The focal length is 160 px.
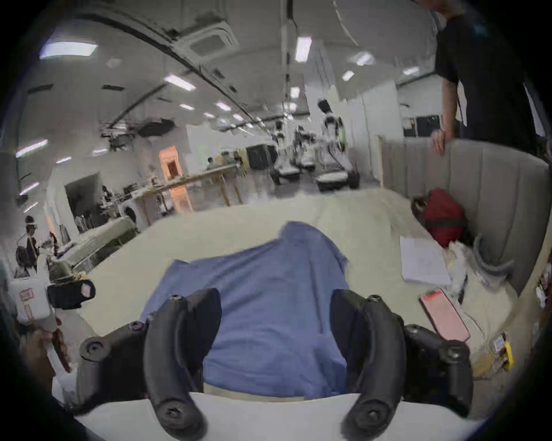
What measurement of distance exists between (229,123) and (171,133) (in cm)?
284.0

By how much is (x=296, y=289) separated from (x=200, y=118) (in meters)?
8.728

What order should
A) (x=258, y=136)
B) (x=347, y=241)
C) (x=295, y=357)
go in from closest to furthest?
(x=295, y=357)
(x=347, y=241)
(x=258, y=136)

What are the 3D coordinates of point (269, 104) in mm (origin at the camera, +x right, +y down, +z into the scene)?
(-342, -5719, 6751)

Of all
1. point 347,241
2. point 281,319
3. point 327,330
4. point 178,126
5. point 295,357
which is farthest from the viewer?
point 178,126

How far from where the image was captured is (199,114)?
6287 mm

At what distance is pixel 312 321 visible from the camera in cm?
29.6

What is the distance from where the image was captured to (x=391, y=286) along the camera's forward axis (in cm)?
31.9

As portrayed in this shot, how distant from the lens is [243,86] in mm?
5982

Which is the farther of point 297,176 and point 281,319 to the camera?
point 297,176

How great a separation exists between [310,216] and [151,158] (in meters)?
8.573

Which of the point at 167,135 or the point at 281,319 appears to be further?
the point at 167,135

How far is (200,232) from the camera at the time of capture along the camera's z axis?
857 mm

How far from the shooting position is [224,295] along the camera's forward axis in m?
0.399

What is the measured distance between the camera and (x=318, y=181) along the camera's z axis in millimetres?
2529

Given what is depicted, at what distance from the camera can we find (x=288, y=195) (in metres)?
3.110

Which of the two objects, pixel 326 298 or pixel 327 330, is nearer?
pixel 327 330

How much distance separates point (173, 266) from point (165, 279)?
8.1cm

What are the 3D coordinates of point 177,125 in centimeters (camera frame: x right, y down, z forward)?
(-461.0, -446.3, 584.2)

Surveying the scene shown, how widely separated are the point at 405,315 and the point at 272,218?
2.384 ft

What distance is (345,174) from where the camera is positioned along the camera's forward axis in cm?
233.4

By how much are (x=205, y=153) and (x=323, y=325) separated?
809.9 centimetres

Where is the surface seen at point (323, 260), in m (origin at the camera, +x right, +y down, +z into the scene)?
(0.145, 0.121, 0.474)
